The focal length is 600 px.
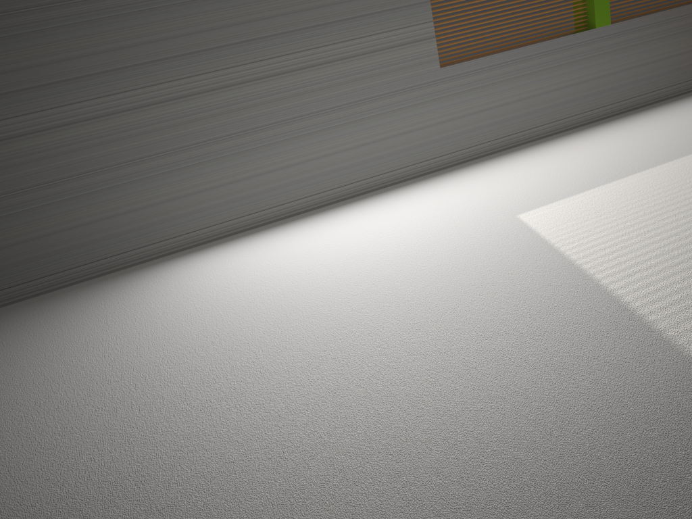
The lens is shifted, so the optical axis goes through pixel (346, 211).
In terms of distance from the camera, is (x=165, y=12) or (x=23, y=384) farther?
(x=165, y=12)

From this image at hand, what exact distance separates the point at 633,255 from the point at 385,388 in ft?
3.90

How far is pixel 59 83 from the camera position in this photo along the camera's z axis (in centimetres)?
312

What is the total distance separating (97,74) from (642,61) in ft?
12.4

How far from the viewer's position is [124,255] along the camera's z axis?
3.43 metres

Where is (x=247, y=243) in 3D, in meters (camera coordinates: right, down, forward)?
(-0.57, 0.18, 3.44)

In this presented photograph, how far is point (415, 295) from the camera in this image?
7.95ft

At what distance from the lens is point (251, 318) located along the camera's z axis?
8.29 feet

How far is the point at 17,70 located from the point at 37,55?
0.13 m

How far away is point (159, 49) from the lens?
3.25m

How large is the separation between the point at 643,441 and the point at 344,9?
2838 millimetres

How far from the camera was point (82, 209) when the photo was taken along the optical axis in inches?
130

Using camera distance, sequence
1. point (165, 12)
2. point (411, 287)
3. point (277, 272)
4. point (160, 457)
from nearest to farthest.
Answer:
1. point (160, 457)
2. point (411, 287)
3. point (277, 272)
4. point (165, 12)

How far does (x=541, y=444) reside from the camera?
153cm

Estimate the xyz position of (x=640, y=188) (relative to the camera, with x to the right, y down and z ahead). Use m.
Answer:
(1.49, -0.12, 3.01)

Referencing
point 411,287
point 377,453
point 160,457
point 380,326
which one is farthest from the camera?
point 411,287

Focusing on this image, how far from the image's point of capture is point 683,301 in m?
2.00

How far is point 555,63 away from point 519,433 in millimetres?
3230

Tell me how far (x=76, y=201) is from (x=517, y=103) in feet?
9.48

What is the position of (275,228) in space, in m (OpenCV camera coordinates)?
(-0.42, 0.10, 3.59)

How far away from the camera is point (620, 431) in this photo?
1.51 m

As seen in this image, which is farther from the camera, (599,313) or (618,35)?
(618,35)
